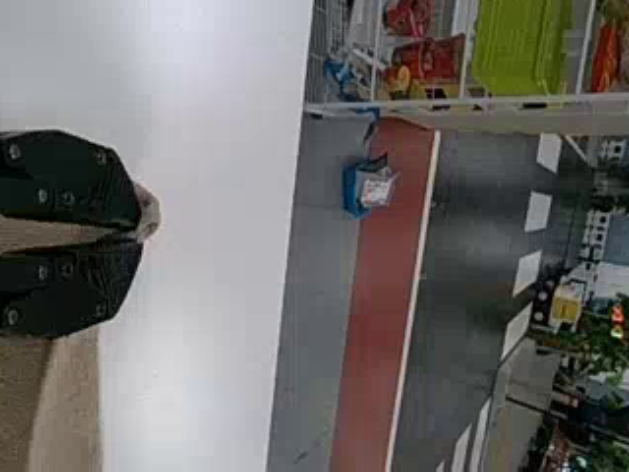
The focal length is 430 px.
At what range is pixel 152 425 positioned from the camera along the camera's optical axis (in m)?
0.33

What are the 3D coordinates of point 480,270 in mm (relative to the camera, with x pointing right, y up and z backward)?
(1701, -355, -4501)

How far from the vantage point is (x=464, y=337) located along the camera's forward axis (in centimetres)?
446.4

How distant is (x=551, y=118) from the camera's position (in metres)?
2.01

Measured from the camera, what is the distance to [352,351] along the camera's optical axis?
246.3cm

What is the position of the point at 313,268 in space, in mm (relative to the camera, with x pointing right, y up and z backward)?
(-8, -147, -1938)

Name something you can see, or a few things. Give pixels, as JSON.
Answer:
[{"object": "towel", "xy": [69, 392]}]

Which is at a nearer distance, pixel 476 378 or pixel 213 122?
pixel 213 122

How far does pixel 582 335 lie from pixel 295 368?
775.4 cm

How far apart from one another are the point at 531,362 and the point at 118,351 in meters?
9.13

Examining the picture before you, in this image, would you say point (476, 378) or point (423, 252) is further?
point (476, 378)

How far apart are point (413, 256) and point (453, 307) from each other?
125.4cm

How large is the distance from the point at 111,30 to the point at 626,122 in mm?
2233

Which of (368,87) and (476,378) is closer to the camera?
(368,87)

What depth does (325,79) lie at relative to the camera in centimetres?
157.7

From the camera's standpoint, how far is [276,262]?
1.368 feet

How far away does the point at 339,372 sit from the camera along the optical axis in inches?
90.52

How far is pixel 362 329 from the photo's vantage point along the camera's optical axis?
2.51 m
